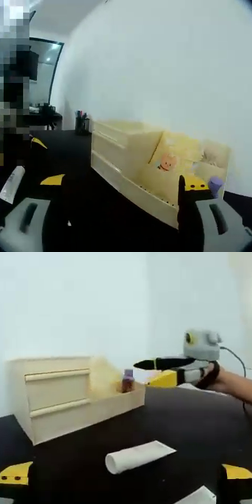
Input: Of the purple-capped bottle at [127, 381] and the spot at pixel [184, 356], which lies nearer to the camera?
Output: the spot at pixel [184, 356]
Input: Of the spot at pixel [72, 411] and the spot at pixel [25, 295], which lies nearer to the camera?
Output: the spot at pixel [72, 411]
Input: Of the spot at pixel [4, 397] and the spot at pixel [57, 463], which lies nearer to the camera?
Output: the spot at pixel [57, 463]
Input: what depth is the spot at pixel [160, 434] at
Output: roughly 28.8 centimeters
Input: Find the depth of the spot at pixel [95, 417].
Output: roughly 32.9 centimeters
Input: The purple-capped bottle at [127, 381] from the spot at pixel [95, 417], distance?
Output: roughly 16.4 centimeters
